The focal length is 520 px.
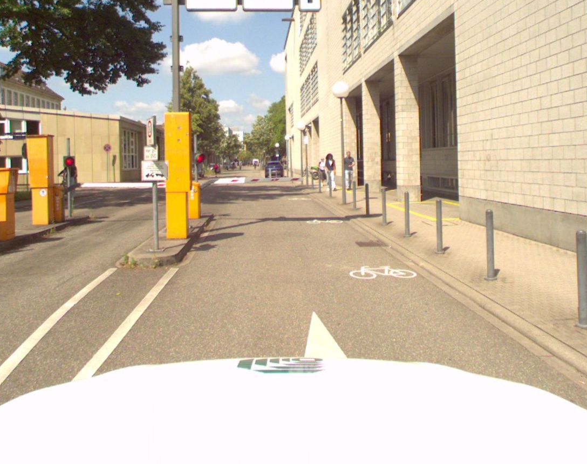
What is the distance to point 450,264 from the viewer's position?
7535mm

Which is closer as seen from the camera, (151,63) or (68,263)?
(68,263)

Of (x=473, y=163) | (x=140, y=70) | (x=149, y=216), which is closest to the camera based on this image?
(x=473, y=163)

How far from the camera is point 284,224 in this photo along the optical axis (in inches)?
495

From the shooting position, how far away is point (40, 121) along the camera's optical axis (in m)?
35.9

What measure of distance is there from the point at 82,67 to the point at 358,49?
13498 mm

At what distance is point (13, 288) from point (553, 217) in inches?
308

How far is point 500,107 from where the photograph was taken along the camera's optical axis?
9.87 m

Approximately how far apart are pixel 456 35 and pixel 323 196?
10399mm

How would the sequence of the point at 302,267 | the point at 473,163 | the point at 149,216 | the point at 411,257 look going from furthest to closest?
the point at 149,216 → the point at 473,163 → the point at 411,257 → the point at 302,267

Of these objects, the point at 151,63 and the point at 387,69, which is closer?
the point at 387,69

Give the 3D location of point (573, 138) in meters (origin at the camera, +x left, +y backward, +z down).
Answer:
(-4.09, -7.72, -1.38)

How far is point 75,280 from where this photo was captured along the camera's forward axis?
264 inches

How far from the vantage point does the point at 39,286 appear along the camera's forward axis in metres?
6.41

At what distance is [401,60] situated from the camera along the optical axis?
16.6 meters

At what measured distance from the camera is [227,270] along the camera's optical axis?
24.2 ft

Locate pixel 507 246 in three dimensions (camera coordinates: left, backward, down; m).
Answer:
(-3.42, -8.66, 0.19)

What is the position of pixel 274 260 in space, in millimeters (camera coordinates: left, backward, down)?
(294, -7954, 400)

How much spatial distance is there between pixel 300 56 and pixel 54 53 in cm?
3354

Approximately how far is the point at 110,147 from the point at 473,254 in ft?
108

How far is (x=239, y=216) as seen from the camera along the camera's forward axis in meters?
14.4

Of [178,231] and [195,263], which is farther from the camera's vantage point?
[178,231]

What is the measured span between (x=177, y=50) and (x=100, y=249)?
408cm
